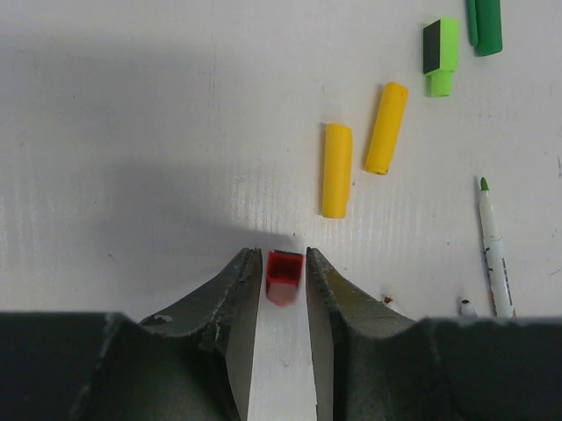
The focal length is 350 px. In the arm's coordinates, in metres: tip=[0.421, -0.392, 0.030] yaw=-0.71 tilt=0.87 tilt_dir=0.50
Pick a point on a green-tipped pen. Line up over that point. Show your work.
Green-tipped pen: at (492, 250)
Going straight down, the gripper lands at: (281, 255)
Error right in the picture ≈ 0.128 m
Error up in the picture ≈ -0.006 m
Picture right, in the arm's axes = (cos(yaw), sin(yaw)) = (cos(-0.71), sin(-0.71)) = (0.758, -0.652)
Picture up, in the arm's axes = (-sin(yaw), cos(yaw)) = (0.652, 0.758)
Move = error right × picture right + error up × picture up = 0.128 × (0.758, -0.652) + (-0.006) × (0.652, 0.758) = (0.093, -0.088) m
Goal = tip + move = (0.421, -0.392) + (0.093, -0.088) = (0.514, -0.480) m
Length of the move = √(0.093² + (-0.088)²) = 0.128 m
Already lined up (within 0.02 m)? 0.128 ≥ 0.02, so no
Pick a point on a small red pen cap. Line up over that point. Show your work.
Small red pen cap: at (285, 276)
Going straight down, the gripper lands at: (281, 255)
Error right in the picture ≈ -0.003 m
Error up in the picture ≈ -0.006 m
Picture right, in the arm's axes = (cos(yaw), sin(yaw)) = (cos(-0.71), sin(-0.71)) = (0.758, -0.652)
Picture up, in the arm's axes = (-sin(yaw), cos(yaw)) = (0.652, 0.758)
Move = error right × picture right + error up × picture up = -0.003 × (0.758, -0.652) + (-0.006) × (0.652, 0.758) = (-0.006, -0.003) m
Goal = tip + move = (0.421, -0.392) + (-0.006, -0.003) = (0.415, -0.395) m
Length of the move = √((-0.006)² + (-0.003)²) = 0.007 m
Already lined up (within 0.02 m)? 0.007 < 0.02, so yes
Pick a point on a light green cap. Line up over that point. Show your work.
Light green cap: at (441, 54)
Going straight down, the gripper lands at: (281, 255)
Error right in the picture ≈ 0.078 m
Error up in the picture ≈ 0.092 m
Picture right, in the arm's axes = (cos(yaw), sin(yaw)) = (cos(-0.71), sin(-0.71)) = (0.758, -0.652)
Picture up, in the arm's axes = (-sin(yaw), cos(yaw)) = (0.652, 0.758)
Move = error right × picture right + error up × picture up = 0.078 × (0.758, -0.652) + 0.092 × (0.652, 0.758) = (0.119, 0.019) m
Goal = tip + move = (0.421, -0.392) + (0.119, 0.019) = (0.540, -0.373) m
Length of the move = √(0.119² + 0.019²) = 0.121 m
Already lined up (within 0.02 m)? 0.121 ≥ 0.02, so no
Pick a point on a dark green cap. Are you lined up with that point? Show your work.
Dark green cap: at (483, 26)
Going straight down, the gripper lands at: (281, 255)
Error right in the picture ≈ 0.108 m
Error up in the picture ≈ 0.111 m
Picture right, in the arm's axes = (cos(yaw), sin(yaw)) = (cos(-0.71), sin(-0.71)) = (0.758, -0.652)
Picture up, in the arm's axes = (-sin(yaw), cos(yaw)) = (0.652, 0.758)
Move = error right × picture right + error up × picture up = 0.108 × (0.758, -0.652) + 0.111 × (0.652, 0.758) = (0.154, 0.014) m
Goal = tip + move = (0.421, -0.392) + (0.154, 0.014) = (0.575, -0.378) m
Length of the move = √(0.154² + 0.014²) = 0.155 m
Lined up (within 0.02 m)? 0.155 ≥ 0.02, so no
